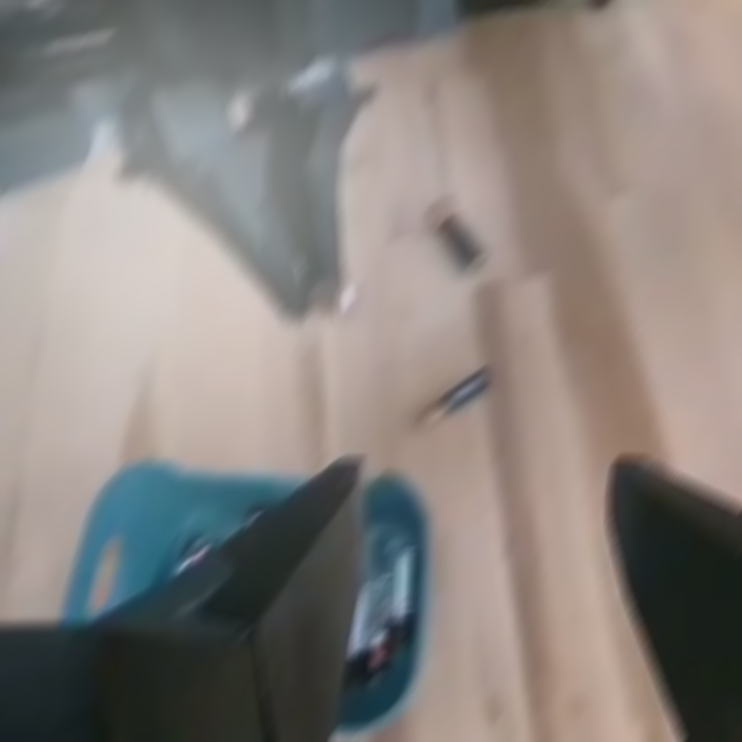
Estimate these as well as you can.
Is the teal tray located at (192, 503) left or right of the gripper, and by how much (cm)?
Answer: 13.4 cm to the left
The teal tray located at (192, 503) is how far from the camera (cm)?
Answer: roughly 34.3 cm
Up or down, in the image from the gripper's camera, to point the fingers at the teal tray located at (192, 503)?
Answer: down
